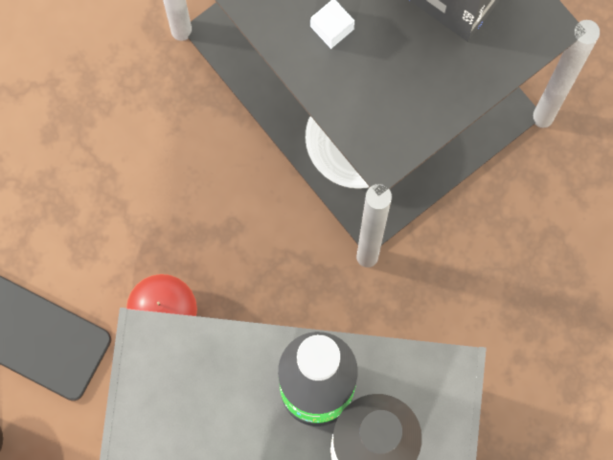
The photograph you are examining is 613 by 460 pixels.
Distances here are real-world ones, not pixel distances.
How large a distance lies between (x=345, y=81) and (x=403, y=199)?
29.1cm

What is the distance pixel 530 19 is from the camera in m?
1.492

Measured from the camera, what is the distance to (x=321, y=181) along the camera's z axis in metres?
1.753

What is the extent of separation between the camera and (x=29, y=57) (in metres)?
1.785

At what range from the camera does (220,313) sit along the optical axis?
173.4 centimetres

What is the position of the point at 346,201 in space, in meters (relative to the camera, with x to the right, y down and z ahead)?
(0.040, -0.028, 1.749)

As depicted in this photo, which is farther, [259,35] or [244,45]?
[244,45]

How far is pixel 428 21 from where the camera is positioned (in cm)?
149.2

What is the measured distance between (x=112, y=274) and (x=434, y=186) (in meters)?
0.334

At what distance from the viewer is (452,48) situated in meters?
1.487

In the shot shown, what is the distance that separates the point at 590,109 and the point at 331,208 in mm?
283

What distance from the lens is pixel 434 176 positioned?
5.753 feet

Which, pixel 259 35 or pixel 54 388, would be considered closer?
pixel 259 35

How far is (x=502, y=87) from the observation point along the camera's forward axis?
58.30 inches

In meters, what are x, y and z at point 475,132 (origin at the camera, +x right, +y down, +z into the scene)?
(0.171, -0.098, 1.762)

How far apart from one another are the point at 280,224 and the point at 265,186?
42 mm
